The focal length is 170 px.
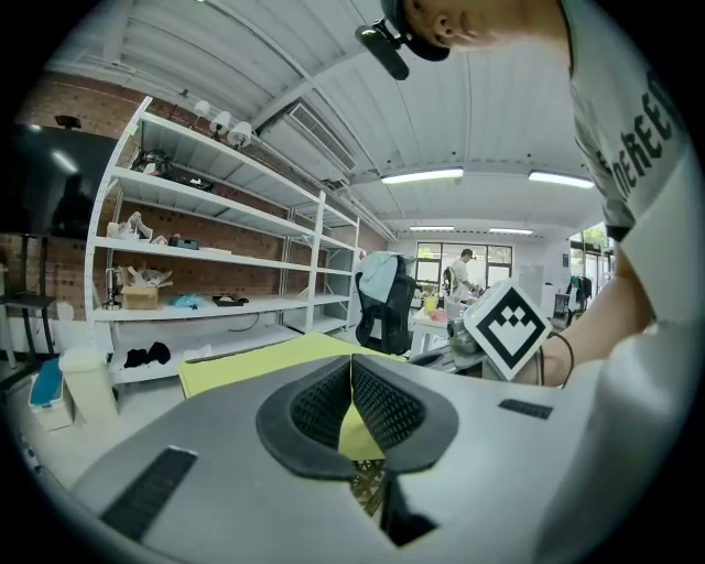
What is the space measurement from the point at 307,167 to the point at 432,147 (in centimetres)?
183.3

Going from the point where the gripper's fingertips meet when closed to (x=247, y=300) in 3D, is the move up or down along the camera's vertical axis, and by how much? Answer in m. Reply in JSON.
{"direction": "down", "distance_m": 0.162}

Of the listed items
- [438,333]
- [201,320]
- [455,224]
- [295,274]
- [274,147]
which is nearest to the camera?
[438,333]

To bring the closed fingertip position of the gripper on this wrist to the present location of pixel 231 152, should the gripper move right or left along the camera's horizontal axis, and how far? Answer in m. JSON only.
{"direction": "left", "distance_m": 0.928}

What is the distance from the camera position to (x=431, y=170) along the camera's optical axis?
6.192ft

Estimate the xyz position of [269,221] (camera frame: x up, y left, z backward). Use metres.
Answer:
(0.552, 0.804, -1.536)

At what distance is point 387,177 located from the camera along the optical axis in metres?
2.201

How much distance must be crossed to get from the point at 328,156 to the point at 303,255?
1515 mm

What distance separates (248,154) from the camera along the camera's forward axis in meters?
1.584

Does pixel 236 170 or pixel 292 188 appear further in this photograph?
pixel 292 188

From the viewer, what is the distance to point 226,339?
139.0 cm

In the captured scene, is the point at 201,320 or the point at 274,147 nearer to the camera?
the point at 201,320

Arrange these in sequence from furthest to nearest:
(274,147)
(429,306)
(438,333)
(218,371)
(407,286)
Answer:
(274,147) → (407,286) → (429,306) → (438,333) → (218,371)

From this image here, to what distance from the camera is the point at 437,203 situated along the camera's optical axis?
11.202 feet

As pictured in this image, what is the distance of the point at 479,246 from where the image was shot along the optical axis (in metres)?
4.666

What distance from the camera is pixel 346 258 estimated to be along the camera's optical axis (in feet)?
9.496

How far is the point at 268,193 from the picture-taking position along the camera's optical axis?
174.1 centimetres

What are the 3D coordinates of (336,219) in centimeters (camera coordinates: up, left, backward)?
(89.6, 19.8, -252.5)

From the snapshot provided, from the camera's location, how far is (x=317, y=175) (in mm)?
2431

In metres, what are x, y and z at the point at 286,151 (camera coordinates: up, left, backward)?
(1.674, 0.828, -1.828)

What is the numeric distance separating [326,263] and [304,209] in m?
1.093

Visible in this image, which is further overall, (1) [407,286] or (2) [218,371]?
(1) [407,286]

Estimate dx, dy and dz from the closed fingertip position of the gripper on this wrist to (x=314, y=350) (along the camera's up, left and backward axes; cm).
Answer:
(-23.6, 14.3, -49.6)

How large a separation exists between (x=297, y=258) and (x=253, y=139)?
1732 mm

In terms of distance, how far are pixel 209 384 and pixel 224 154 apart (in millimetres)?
1573

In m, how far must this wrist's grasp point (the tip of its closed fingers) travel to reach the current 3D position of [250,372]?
0.472

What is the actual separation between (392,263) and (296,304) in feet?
3.767
